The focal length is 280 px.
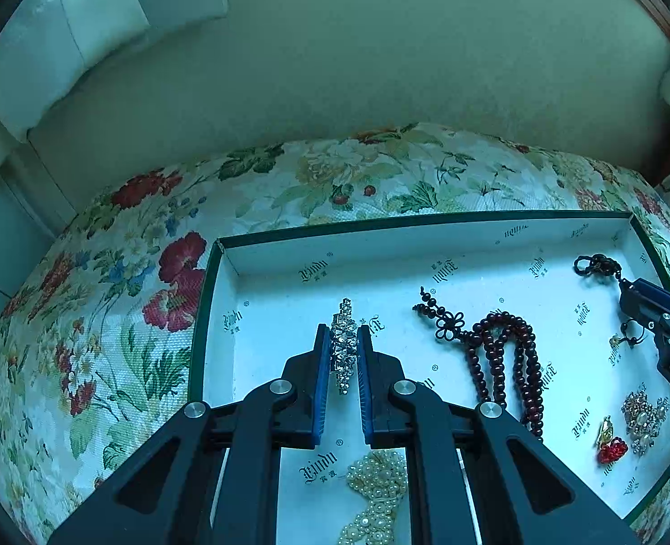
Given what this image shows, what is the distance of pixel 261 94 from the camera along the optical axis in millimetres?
276

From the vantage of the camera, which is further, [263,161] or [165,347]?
[263,161]

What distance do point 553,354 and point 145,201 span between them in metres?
0.390

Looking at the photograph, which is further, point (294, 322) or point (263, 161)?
point (263, 161)

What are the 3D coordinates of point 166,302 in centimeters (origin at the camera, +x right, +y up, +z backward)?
(-11.9, -2.2, -17.0)

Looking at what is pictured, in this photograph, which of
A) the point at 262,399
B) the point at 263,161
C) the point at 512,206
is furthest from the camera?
the point at 263,161

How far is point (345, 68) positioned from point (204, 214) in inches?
8.96

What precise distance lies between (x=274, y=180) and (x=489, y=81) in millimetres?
313

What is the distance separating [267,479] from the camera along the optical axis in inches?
1.83

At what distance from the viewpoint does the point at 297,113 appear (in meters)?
0.304

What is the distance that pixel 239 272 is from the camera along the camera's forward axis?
156mm

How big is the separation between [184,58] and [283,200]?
23.2 centimetres

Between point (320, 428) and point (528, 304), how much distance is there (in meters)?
0.143

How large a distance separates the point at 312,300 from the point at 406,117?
0.295m

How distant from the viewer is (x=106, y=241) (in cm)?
22.7

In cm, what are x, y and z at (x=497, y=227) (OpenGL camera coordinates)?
(9.5, 2.6, -14.2)

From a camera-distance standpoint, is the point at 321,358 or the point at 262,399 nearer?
the point at 262,399

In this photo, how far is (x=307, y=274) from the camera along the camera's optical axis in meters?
0.160

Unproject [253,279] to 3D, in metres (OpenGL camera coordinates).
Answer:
(-0.048, -0.004, -0.160)

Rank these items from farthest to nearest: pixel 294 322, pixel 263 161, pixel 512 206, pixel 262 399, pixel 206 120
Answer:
pixel 206 120 → pixel 263 161 → pixel 512 206 → pixel 294 322 → pixel 262 399

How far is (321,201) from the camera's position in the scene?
0.695 feet

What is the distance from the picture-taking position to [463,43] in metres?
0.223

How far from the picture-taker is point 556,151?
0.264 meters
